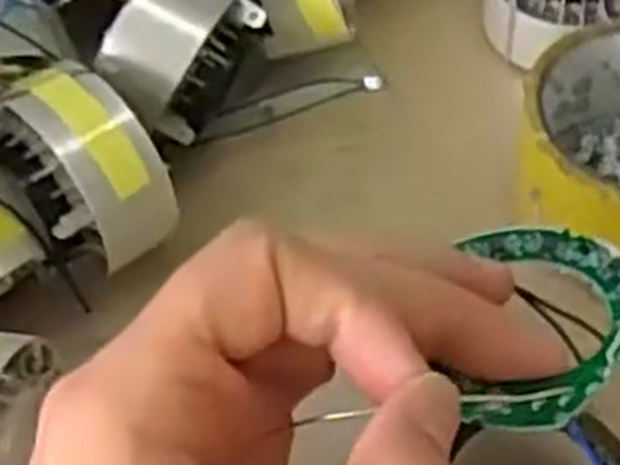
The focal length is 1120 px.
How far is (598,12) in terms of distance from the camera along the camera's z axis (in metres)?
0.412

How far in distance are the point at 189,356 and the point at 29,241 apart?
0.484 feet

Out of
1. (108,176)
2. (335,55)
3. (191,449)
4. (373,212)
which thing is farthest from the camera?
(335,55)

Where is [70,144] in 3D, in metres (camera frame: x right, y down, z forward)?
(-0.071, -0.026, 0.340)

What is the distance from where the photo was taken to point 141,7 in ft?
1.208

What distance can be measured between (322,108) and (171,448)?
241 mm

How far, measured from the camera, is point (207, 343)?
216 millimetres

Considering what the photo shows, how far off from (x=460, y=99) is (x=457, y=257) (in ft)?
0.572

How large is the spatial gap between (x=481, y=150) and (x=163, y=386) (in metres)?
0.229

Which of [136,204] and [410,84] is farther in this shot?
[410,84]

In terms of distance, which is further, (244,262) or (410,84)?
(410,84)

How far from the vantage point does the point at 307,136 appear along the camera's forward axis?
1.381 feet

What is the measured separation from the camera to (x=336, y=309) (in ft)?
0.739

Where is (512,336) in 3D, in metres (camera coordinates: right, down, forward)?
(0.044, 0.023, 0.244)

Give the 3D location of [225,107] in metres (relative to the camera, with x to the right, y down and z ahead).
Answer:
(-0.032, -0.048, 0.429)

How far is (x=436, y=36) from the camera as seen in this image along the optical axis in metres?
0.449

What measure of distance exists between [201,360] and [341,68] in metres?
0.247

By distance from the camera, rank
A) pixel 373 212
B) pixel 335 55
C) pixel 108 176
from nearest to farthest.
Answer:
pixel 108 176
pixel 373 212
pixel 335 55

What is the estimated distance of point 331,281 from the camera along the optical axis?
225mm

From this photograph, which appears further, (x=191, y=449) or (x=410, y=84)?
(x=410, y=84)

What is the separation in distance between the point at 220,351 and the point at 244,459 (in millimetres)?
30

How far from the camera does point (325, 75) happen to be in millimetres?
439

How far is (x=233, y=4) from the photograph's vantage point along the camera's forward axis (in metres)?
0.385
